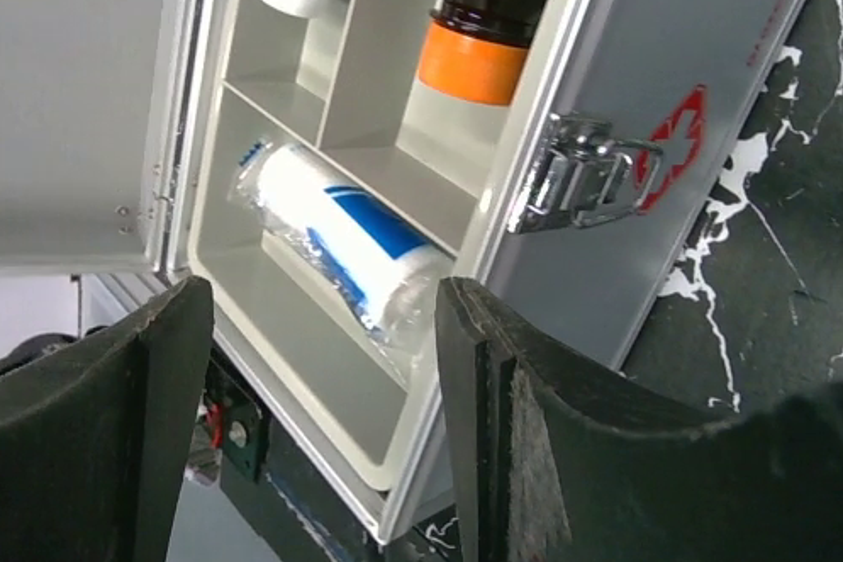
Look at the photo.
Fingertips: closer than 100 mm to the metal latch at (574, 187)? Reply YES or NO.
YES.
